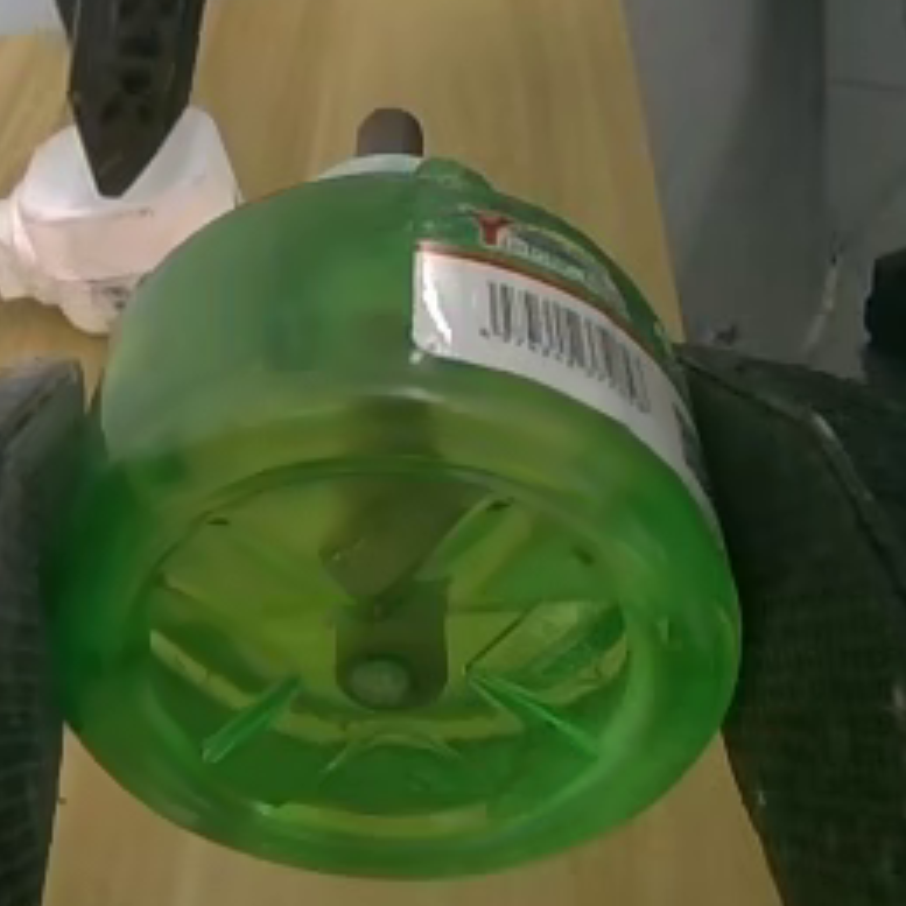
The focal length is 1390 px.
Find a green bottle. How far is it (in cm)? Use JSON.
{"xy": [390, 603], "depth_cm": 8.7}
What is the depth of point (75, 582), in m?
0.087
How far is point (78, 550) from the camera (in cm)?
8.6
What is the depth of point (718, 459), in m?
0.092
